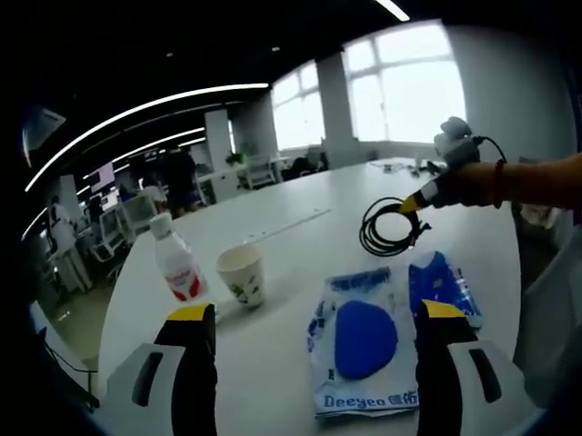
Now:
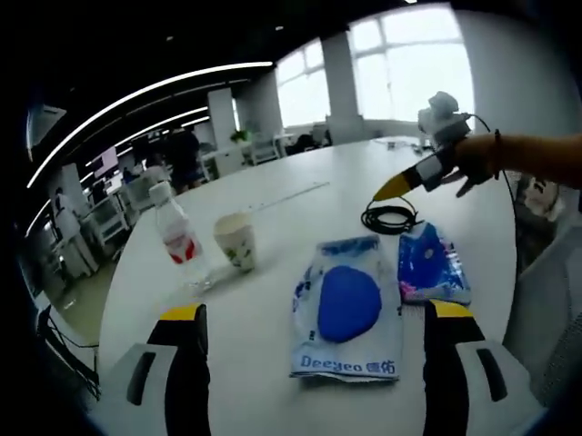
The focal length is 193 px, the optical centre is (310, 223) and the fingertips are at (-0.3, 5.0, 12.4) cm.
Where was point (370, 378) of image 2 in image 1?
[394, 411]
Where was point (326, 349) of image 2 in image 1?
[347, 387]
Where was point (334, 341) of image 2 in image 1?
[354, 378]
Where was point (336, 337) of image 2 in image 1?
[355, 374]
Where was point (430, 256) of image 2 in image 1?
[440, 285]
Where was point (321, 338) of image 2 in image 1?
[340, 376]
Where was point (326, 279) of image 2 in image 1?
[340, 315]
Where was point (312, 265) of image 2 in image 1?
[323, 301]
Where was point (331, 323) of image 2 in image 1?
[349, 360]
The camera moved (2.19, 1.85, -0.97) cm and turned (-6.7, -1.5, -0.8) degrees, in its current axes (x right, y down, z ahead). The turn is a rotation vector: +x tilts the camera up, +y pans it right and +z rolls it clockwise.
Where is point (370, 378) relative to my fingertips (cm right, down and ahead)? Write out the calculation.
In image 1: (394, 411)
Lens distortion: too large to triangulate
Depth ≈ 12.4 cm
Right of the camera ≈ 5.4 cm
Down from the camera ≈ 13.8 cm
Offset = (right, down, depth) - fingertips = (5.4, 13.8, 12.4) - (-0.3, 5.0, 12.4) = (5.7, 8.8, 0.0) cm
Would the fingertips close on that exact spot? no
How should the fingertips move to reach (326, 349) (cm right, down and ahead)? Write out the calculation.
In image 1: (347, 387)
Lens distortion: too large to triangulate
Depth ≈ 16.6 cm
Right of the camera ≈ 1.6 cm
Down from the camera ≈ 12.8 cm
Offset = (right, down, depth) - fingertips = (1.6, 12.8, 16.6) - (-0.3, 5.0, 12.4) = (1.9, 7.8, 4.2) cm
Would the fingertips close on that exact spot? no
